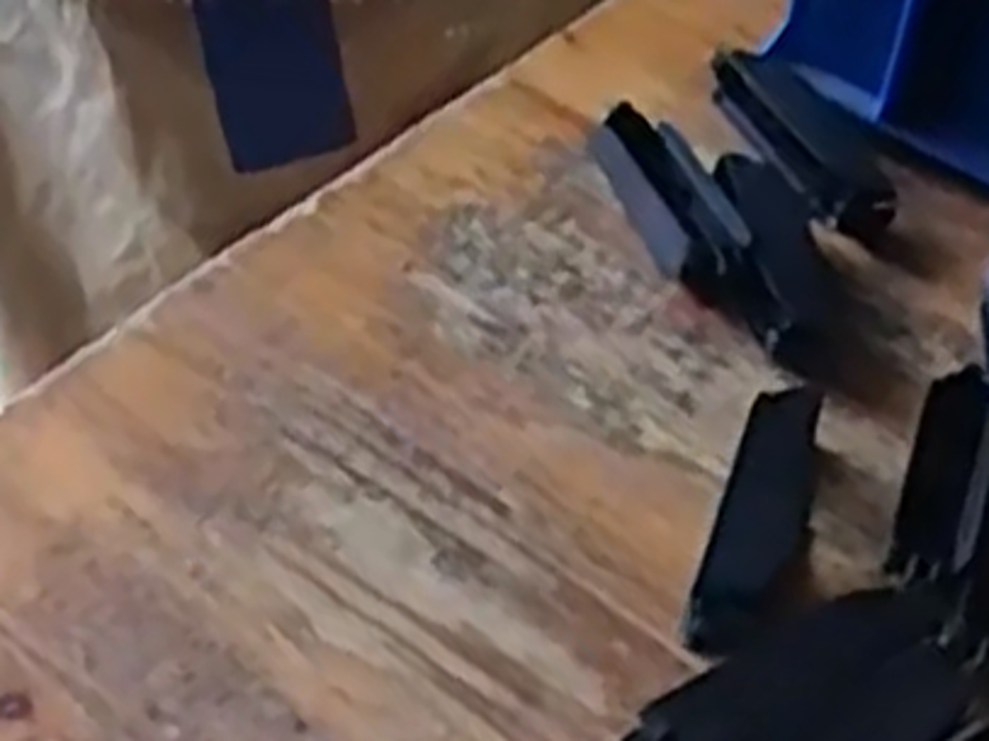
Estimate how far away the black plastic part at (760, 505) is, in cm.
39.5
